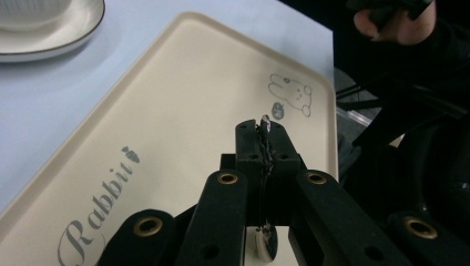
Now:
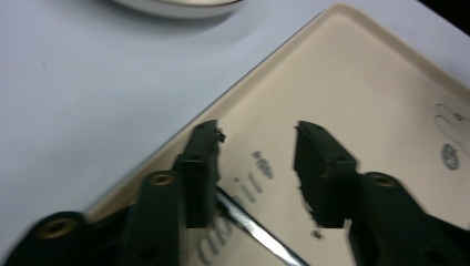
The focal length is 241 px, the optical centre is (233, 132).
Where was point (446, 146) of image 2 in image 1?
[275, 104]
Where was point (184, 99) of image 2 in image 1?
[59, 124]
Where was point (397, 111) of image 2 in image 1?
[239, 88]
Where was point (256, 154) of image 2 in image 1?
[125, 149]
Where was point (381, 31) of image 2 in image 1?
[224, 27]
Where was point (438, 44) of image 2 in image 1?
[276, 26]
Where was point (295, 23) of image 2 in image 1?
[150, 36]
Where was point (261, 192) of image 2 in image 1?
[131, 173]
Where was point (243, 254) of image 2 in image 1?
[122, 214]
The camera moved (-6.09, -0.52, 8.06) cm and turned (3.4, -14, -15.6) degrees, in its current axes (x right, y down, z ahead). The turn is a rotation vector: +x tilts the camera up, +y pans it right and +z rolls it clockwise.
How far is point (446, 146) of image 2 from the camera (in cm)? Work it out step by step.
Same point in image 1: (275, 104)
Lens distortion: small
Corrected for the turn = (275, 104) rotated by (-3.4, 14, 15.6) degrees = (343, 138)
Parallax in x = 343 − 446 = -103 px
Pixels from centre = 343 − 233 = 110 px
Depth = (focal length × move right − pixels from centre × move ahead) / parallax = (241 × (-6.09) − 110 × 8.06) / (-103) = (-1467.69 − 886.6) / (-103) = -2354.29 / (-103) = 22.9 cm
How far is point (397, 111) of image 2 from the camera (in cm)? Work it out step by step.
Same point in image 1: (239, 88)
Lens distortion: small
Corrected for the turn = (239, 88) rotated by (-3.4, 14, 15.6) degrees = (309, 113)
Parallax in x = 309 − 397 = -88 px
Pixels from centre = 309 − 233 = 76 px
Depth = (focal length × move right − pixels from centre × move ahead) / parallax = (241 × (-6.09) − 76 × 8.06) / (-88) = (-1467.69 − 612.56) / (-88) = -2080.25 / (-88) = 23.6 cm
